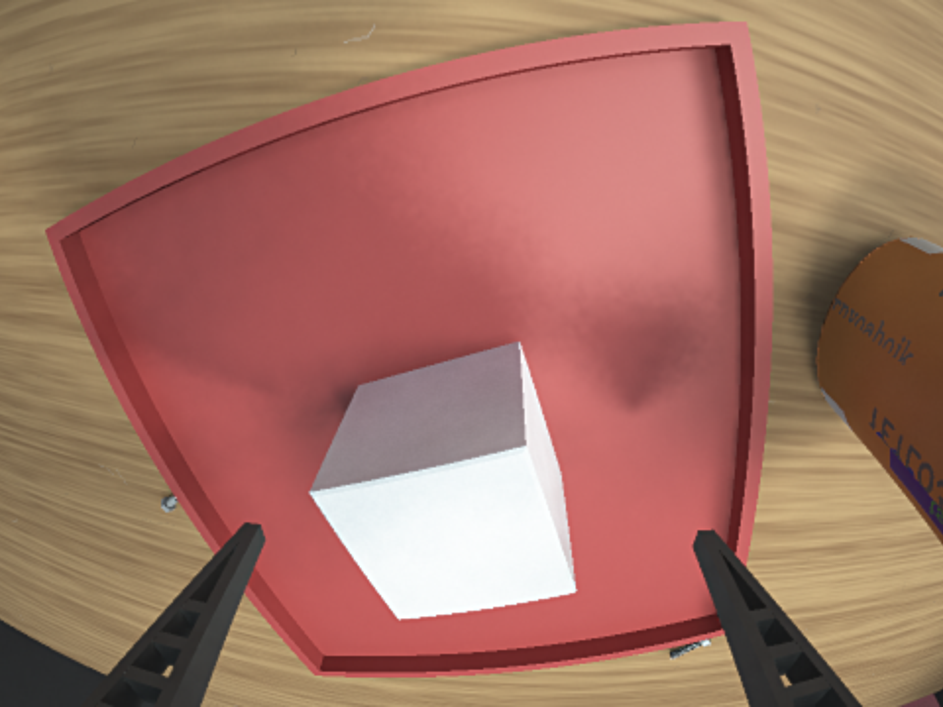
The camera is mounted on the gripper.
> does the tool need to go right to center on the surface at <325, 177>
no
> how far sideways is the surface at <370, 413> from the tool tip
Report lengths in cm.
left: 3.1 centimeters
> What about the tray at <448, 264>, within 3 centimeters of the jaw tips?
no
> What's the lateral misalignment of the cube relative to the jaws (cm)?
left: 0.6 centimeters
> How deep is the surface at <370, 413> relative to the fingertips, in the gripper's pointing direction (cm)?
roughly 3.5 centimeters
